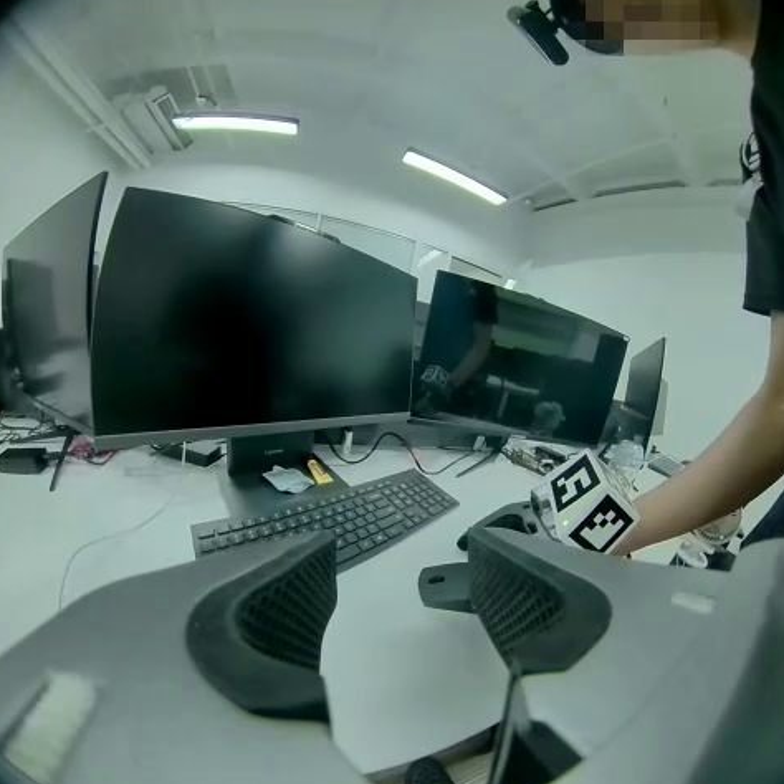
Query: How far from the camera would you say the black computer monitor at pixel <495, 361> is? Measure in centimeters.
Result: 58.5 centimetres
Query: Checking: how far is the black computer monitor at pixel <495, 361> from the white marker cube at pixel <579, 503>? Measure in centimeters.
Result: 44.7 centimetres
